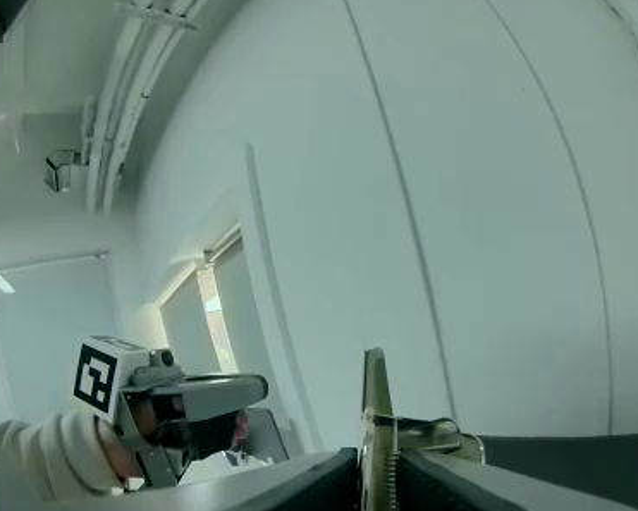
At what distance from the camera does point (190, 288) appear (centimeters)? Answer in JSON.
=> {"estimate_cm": 184.6}
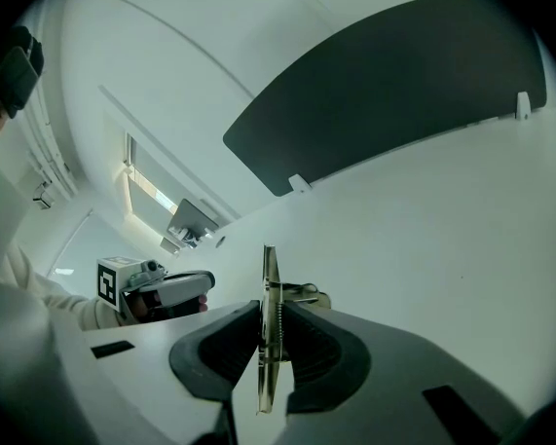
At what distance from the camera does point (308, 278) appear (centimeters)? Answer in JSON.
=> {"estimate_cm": 24.0}
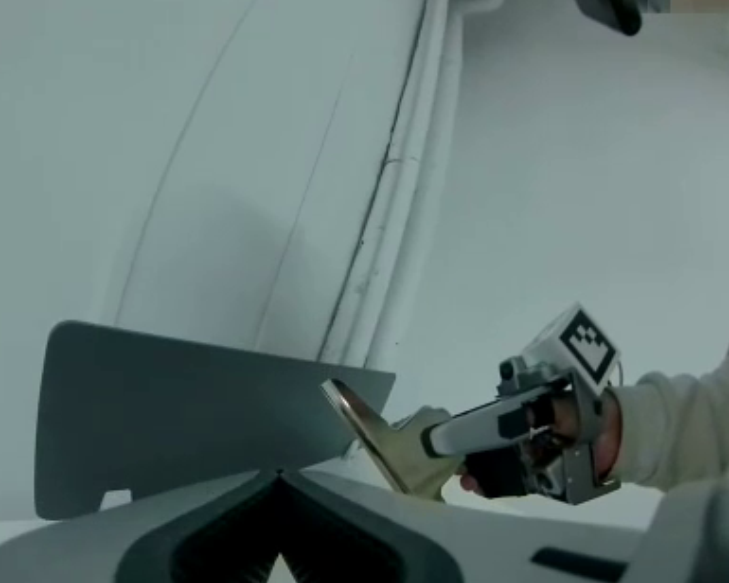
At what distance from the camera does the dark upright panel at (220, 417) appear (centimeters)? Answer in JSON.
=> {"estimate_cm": 33.5}
